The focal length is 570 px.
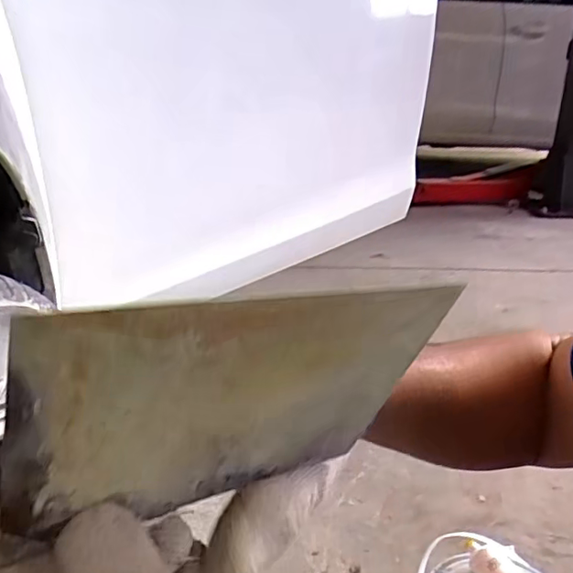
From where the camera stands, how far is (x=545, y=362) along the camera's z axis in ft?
1.23

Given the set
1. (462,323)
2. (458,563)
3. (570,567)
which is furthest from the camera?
(462,323)

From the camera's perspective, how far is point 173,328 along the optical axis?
13.2cm

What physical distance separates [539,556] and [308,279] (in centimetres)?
125.4

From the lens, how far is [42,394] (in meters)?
0.12

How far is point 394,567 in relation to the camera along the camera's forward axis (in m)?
0.77

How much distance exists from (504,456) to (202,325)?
0.32 m

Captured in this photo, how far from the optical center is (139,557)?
0.14 metres

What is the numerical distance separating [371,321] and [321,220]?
3.438ft

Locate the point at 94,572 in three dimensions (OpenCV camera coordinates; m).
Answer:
(-0.048, 0.072, 0.137)

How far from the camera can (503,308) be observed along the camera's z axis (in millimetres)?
1732

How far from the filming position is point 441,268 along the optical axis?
215.7cm

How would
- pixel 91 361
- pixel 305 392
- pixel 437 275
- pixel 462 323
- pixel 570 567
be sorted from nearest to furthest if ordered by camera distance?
pixel 91 361
pixel 305 392
pixel 570 567
pixel 462 323
pixel 437 275

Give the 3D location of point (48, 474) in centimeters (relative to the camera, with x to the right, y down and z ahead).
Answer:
(-5.6, 4.4, 13.1)

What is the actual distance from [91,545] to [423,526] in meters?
0.83

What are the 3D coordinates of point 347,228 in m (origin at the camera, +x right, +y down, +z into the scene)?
(0.140, -0.129, 1.319)

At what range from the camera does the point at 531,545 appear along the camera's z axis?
82.1cm

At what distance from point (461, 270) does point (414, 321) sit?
6.758 ft

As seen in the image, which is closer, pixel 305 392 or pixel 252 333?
pixel 252 333

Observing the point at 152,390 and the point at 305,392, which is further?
the point at 305,392

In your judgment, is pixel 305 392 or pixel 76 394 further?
pixel 305 392

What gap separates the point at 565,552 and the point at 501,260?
1.57 meters

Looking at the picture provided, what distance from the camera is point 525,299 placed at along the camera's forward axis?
1.81 m
